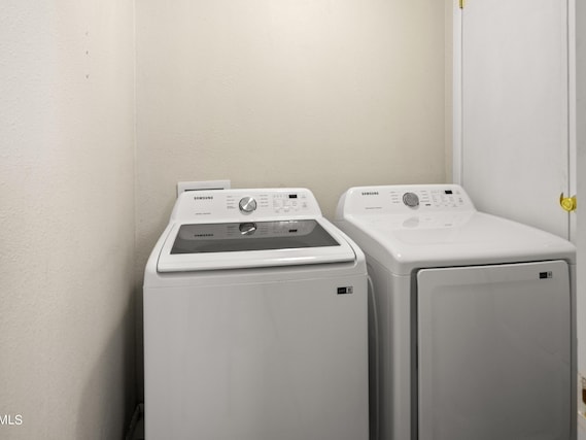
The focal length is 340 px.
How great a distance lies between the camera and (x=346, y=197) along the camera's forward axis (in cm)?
154

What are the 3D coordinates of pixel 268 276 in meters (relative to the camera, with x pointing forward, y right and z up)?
(0.95, -0.07, -0.16)

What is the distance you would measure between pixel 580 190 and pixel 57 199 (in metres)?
0.88

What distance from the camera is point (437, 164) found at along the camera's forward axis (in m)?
1.84

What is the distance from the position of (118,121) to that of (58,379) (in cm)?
91

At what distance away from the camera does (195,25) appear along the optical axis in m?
1.57

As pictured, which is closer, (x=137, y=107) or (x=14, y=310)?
(x=14, y=310)

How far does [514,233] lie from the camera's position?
46.8 inches

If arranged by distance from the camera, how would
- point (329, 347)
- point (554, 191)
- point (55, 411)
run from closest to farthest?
1. point (55, 411)
2. point (329, 347)
3. point (554, 191)

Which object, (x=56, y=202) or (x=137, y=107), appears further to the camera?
(x=137, y=107)

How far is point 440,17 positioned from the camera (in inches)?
70.8

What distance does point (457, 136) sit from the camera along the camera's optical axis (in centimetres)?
178

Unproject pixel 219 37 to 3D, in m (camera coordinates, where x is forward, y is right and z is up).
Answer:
(1.60, -0.35, 0.87)

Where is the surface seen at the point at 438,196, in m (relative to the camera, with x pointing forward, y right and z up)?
(1.60, 0.67, 0.11)

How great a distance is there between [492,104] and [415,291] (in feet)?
3.37

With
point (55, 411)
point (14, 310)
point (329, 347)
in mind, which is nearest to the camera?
point (14, 310)

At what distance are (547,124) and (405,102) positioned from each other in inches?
27.0

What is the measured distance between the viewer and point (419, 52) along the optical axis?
1.79 metres

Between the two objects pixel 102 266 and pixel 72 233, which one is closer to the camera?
pixel 72 233

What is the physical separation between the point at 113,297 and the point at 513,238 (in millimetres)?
1363

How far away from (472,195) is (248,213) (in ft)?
3.62

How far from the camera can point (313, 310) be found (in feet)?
3.18

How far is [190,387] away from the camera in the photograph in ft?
2.98
